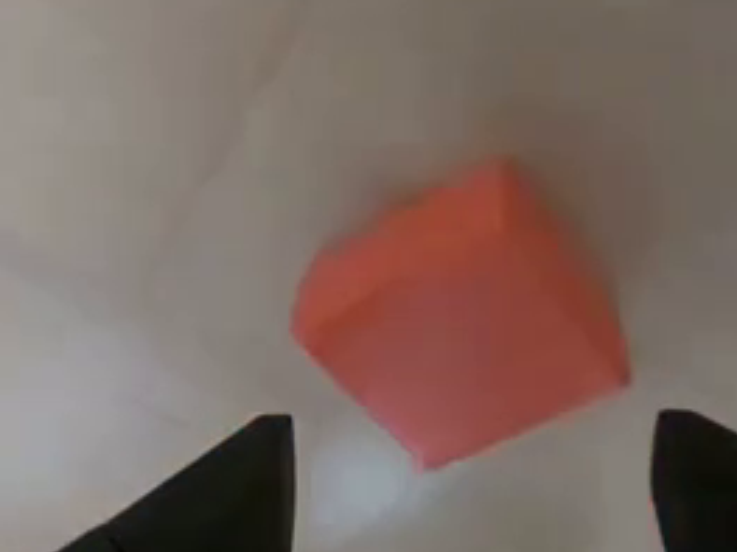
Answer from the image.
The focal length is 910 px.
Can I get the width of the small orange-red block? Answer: approx. 1.4 in
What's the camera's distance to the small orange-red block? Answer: approx. 4.1 in
